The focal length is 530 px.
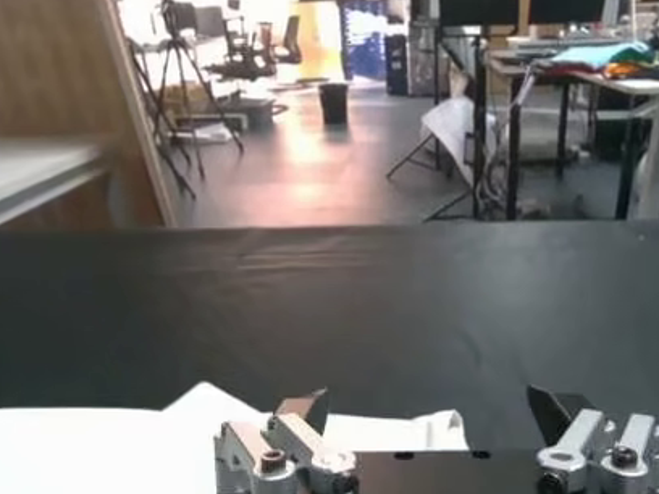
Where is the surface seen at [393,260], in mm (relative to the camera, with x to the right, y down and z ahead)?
(64, 14, 522)

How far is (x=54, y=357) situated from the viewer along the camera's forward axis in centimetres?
44.0

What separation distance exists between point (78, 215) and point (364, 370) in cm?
112.5

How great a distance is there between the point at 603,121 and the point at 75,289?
3.786 meters

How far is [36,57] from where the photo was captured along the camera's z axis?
141.5 cm

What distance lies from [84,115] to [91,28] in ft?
0.693

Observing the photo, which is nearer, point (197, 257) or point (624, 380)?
point (624, 380)

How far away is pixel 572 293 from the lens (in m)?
0.430

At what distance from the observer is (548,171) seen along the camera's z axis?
3291 mm

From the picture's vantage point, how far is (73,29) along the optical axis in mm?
1377

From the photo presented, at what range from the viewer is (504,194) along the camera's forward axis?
2262 mm

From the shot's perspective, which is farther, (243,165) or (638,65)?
(243,165)

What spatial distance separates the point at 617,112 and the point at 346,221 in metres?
2.127

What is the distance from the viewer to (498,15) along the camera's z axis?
1967mm

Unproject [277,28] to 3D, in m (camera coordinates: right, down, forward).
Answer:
(-0.559, -2.450, 6.235)

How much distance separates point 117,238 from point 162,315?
0.719ft

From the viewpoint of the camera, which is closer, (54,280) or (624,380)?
(624,380)

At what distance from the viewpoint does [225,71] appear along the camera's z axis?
19.731 ft

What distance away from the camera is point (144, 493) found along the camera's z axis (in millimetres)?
299

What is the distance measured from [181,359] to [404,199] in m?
2.771

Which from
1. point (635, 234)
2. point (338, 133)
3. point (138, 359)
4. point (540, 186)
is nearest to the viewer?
point (138, 359)

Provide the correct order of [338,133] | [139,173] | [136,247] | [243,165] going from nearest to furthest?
[136,247] → [139,173] → [243,165] → [338,133]

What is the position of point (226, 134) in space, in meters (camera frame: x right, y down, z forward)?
(-0.885, -0.990, 4.955)
